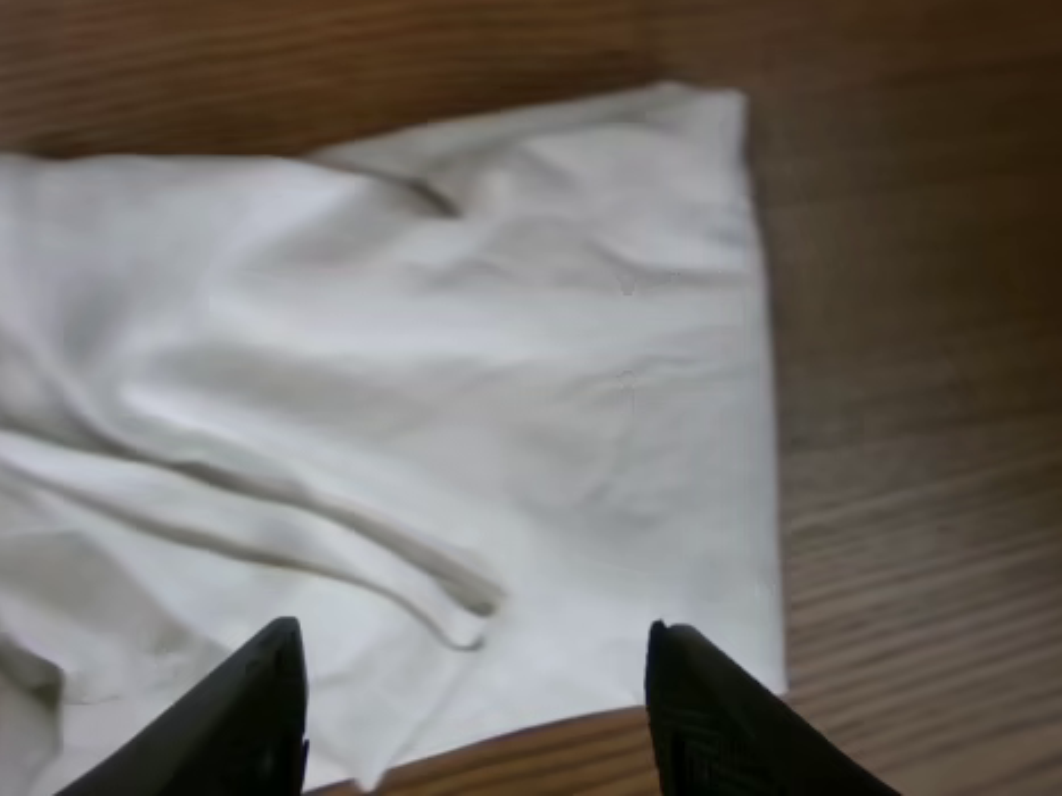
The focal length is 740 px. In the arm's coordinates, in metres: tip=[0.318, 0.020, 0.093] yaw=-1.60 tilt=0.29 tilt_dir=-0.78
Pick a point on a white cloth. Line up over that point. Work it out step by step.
White cloth: pixel (346, 387)
Going straight down, the gripper lands at: (427, 470)
Error right in the picture: about -0.018 m
Error up in the picture: about 0.019 m
Picture right, in the arm's axes = (cos(yaw), sin(yaw)) = (cos(-1.60), sin(-1.60)) = (-0.029, -1.000)
Picture up, in the arm's axes = (-sin(yaw), cos(yaw)) = (1.000, -0.029)
Move = error right * picture right + error up * picture up = -0.018 * (-0.029, -1.000) + 0.019 * (1.000, -0.029) = (0.020, 0.017) m
New position = tip + move = (0.318, 0.020) + (0.020, 0.017) = (0.338, 0.037) m
Distance to move = sqrt(0.020^2 + 0.017^2) = 0.026 m
Lined up already (within 0.02 m)? 0.026 >= 0.02, so no
